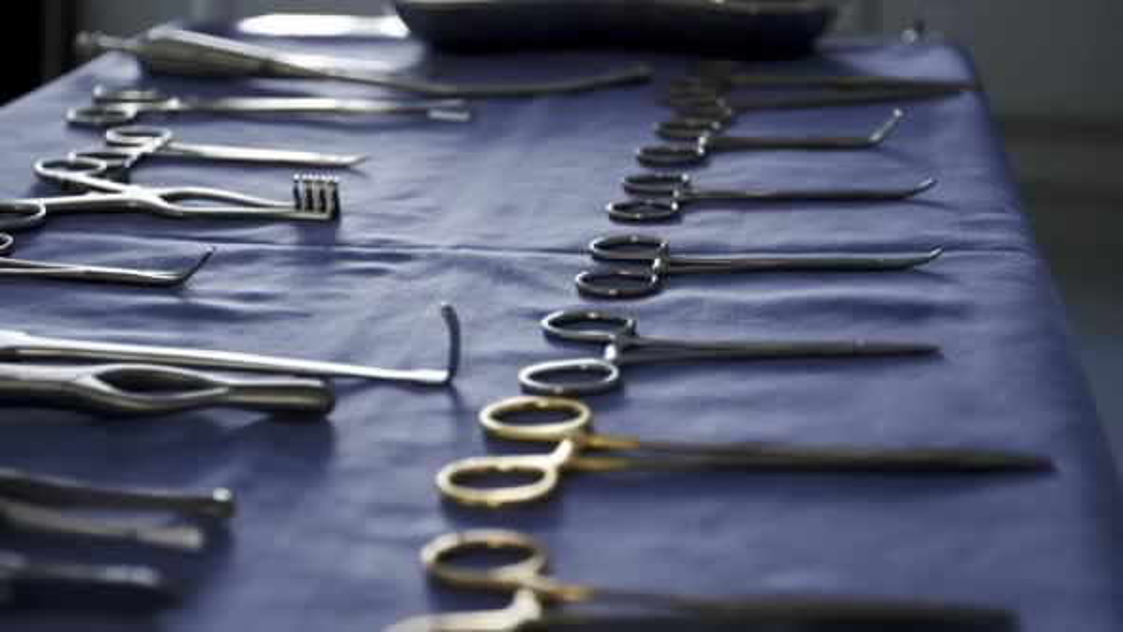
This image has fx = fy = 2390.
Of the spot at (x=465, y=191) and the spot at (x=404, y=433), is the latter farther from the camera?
No.
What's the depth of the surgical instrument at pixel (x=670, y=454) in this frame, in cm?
Around 78.6 centimetres.
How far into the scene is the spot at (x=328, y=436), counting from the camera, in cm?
Around 80.4 centimetres.
